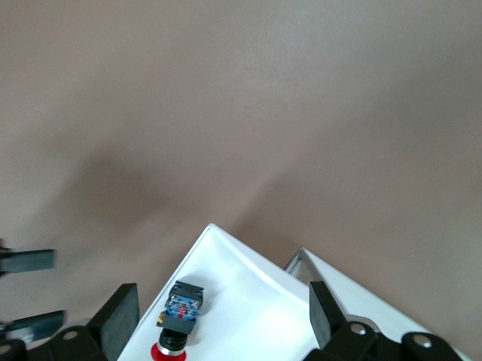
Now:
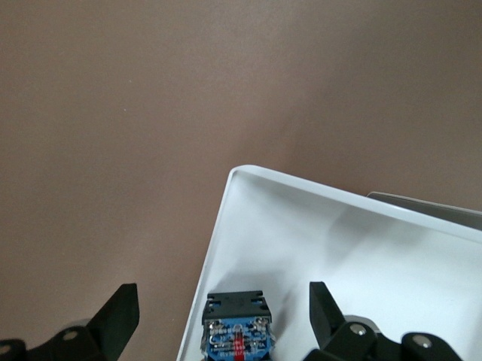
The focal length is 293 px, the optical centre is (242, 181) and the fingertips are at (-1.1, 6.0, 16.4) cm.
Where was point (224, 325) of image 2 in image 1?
[179, 298]
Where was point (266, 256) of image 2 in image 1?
[213, 272]
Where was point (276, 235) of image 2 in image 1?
[220, 262]
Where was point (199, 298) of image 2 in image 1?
[171, 281]
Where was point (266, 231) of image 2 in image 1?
[216, 258]
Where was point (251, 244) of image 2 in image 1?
[207, 263]
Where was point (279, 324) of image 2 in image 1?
[208, 306]
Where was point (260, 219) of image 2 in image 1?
[215, 254]
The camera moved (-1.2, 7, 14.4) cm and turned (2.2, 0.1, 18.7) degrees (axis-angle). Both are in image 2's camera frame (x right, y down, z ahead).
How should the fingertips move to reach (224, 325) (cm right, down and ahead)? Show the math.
Match in image 1: (179, 298)
Lens distortion: small
Corrected for the turn = (179, 298) rotated by (-2.2, -0.1, -18.7) degrees = (221, 326)
Parallax in x = 221 − 224 = -3 px, too small to triangulate
Estimated depth ≈ 14.0 cm
Right of the camera = (x − centre x) × depth / focal length = (224 − 242) × 14.0 / 293 = -0.9 cm
Down from the camera = (y − centre y) × depth / focal length = (325 − 181) × 14.0 / 293 = 6.9 cm
From the fingertips = (right, down, depth) − fingertips = (-0.9, 6.9, 14.0) − (-1.1, 6.0, 16.4) = (0.2, 0.9, -2.4) cm
Is that point where the fingertips would close? yes
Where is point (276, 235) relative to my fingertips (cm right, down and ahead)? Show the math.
Match in image 1: (220, 262)
Lens distortion: small
Corrected for the turn = (220, 262) rotated by (-2.2, -0.1, -18.7) degrees = (249, 277)
Parallax in y = 277 − 235 = 42 px
Pixels from centre = 277 − 181 = 96 px
Depth = (focal length × move down − pixels from centre × move ahead) / parallax = (293 × 7 − 96 × 14.4) / 42 = (2051 − 1382.4) / 42 = 668.6 / 42 = 15.9 cm
Right of the camera = (x − centre x) × depth / focal length = (276 − 242) × 15.9 / 293 = 1.8 cm
Down from the camera = (y − centre y) × depth / focal length = (235 − 181) × 15.9 / 293 = 2.9 cm
From the fingertips = (right, down, depth) − fingertips = (1.8, 2.9, 15.9) − (-1.1, 6.0, 16.4) = (2.9, -3.1, -0.5) cm
Is that point where the fingertips would close? no
